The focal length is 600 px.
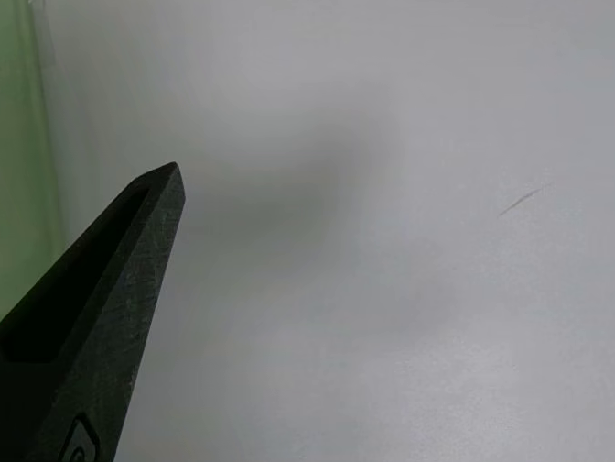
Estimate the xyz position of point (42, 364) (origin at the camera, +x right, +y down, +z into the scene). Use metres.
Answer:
(-0.032, 0.016, 0.075)

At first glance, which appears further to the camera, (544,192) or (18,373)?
(544,192)

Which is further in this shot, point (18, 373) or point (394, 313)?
point (394, 313)

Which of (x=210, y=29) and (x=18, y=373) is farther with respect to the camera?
(x=210, y=29)

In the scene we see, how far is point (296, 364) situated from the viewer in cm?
25.9

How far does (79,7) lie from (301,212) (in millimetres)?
132

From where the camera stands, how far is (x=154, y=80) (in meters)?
0.262

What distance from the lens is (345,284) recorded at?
10.27 inches

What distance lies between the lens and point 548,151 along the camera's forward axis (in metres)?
0.265

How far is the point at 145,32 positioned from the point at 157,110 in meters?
0.035

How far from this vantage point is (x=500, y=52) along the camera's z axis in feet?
0.873

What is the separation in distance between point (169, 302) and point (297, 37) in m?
0.129

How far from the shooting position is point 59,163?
0.853 feet

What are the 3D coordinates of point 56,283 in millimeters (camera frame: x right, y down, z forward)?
(-36, 7, 88)

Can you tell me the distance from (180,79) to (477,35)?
0.446 feet

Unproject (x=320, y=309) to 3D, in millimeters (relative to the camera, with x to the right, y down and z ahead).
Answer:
(6, 34, 260)

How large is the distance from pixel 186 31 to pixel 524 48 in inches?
6.09

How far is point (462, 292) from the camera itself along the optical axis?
26.2cm

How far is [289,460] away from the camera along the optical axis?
258 millimetres

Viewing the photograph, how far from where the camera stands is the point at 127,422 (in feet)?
0.842

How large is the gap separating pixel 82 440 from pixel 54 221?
19.8 cm
